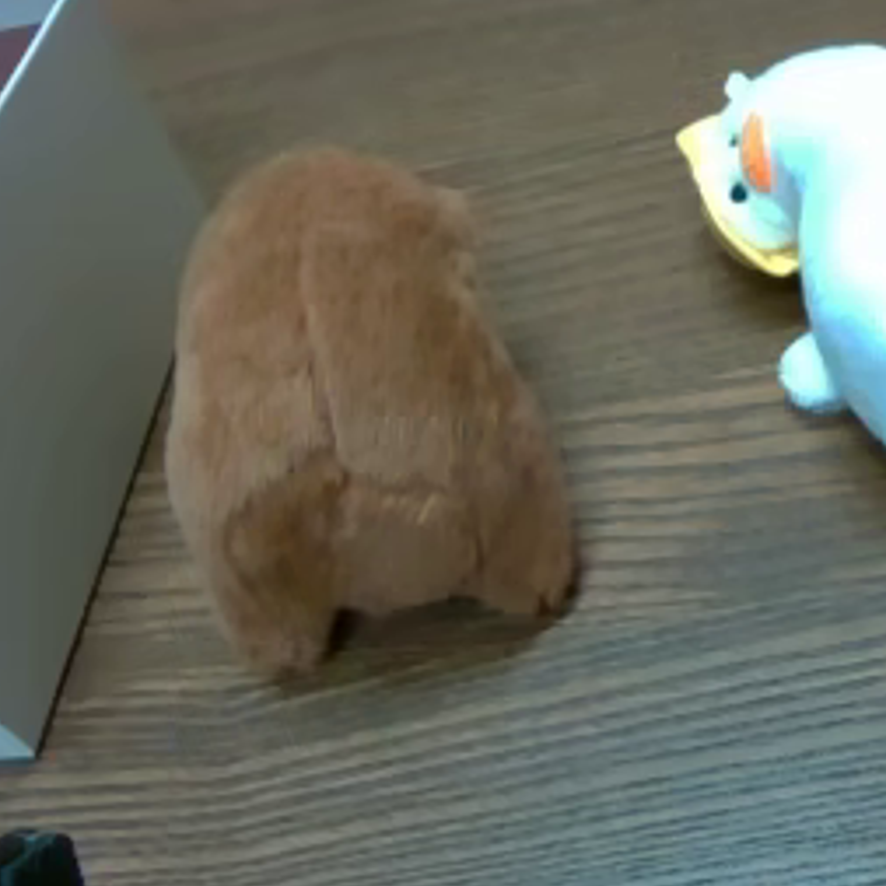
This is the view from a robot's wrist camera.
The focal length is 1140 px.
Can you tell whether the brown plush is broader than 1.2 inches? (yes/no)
yes
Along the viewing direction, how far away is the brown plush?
8.4 inches
